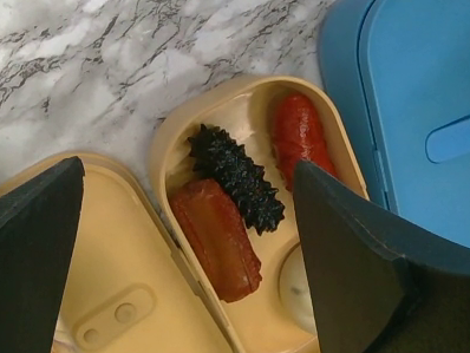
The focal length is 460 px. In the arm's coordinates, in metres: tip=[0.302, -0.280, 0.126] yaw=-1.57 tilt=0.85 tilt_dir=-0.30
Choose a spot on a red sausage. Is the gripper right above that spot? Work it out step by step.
Red sausage: pixel (296, 126)
Spot straight below the gripper: (131, 131)
Gap right in the picture ≈ 0.083 m
Gap up in the picture ≈ 0.003 m
Picture right, in the arm's axes = (cos(yaw), sin(yaw)) = (cos(-1.57), sin(-1.57)) = (0.001, -1.000)
Picture up, in the arm's axes = (-sin(yaw), cos(yaw)) = (1.000, 0.001)
Move = gap right × picture right + gap up × picture up = 0.083 × (0.001, -1.000) + 0.003 × (1.000, 0.001) = (0.003, -0.083) m
Target = tip + move = (0.302, -0.280) + (0.003, -0.083) = (0.305, -0.363) m
Length of the move = √(0.003² + (-0.083)²) = 0.083 m
Lined up (within 0.02 m)? 0.083 ≥ 0.02, so no
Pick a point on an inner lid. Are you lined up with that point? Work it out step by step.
Inner lid: pixel (438, 44)
Spot straight below the gripper: (131, 131)
Gap right in the picture ≈ 0.158 m
Gap up in the picture ≈ 0.048 m
Picture right, in the arm's axes = (cos(yaw), sin(yaw)) = (cos(-1.57), sin(-1.57)) = (0.001, -1.000)
Picture up, in the arm's axes = (-sin(yaw), cos(yaw)) = (1.000, 0.001)
Move = gap right × picture right + gap up × picture up = 0.158 × (0.001, -1.000) + 0.048 × (1.000, 0.001) = (0.048, -0.158) m
Target = tip + move = (0.302, -0.280) + (0.048, -0.158) = (0.350, -0.438) m
Length of the move = √(0.048² + (-0.158)²) = 0.165 m
Lined up (within 0.02 m)? 0.165 ≥ 0.02, so no
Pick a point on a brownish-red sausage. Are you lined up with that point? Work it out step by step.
Brownish-red sausage: pixel (208, 217)
Spot straight below the gripper: (131, 131)
Gap right in the picture ≈ 0.036 m
Gap up in the picture ≈ -0.044 m
Picture right, in the arm's axes = (cos(yaw), sin(yaw)) = (cos(-1.57), sin(-1.57)) = (0.001, -1.000)
Picture up, in the arm's axes = (-sin(yaw), cos(yaw)) = (1.000, 0.001)
Move = gap right × picture right + gap up × picture up = 0.036 × (0.001, -1.000) + (-0.044) × (1.000, 0.001) = (-0.044, -0.036) m
Target = tip + move = (0.302, -0.280) + (-0.044, -0.036) = (0.258, -0.316) m
Length of the move = √((-0.044)² + (-0.036)²) = 0.057 m
Lined up (within 0.02 m)? 0.057 ≥ 0.02, so no
